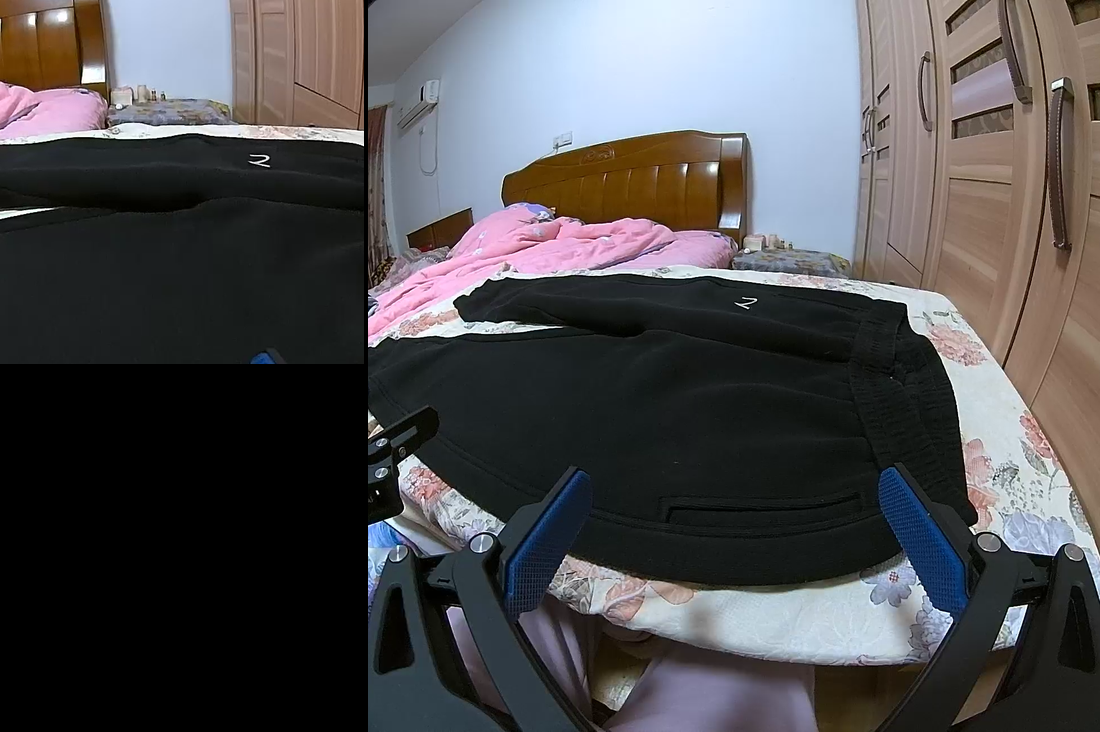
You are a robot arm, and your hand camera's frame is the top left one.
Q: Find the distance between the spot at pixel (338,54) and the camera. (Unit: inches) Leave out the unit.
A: 34.5
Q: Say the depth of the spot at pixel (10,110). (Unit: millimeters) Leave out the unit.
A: 1230
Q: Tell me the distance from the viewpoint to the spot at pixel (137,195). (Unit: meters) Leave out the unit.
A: 0.364
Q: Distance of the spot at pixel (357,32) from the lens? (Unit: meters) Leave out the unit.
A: 0.767
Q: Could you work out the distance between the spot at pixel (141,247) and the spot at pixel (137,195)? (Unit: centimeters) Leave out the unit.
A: 7.3
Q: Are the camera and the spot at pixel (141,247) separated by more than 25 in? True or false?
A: False
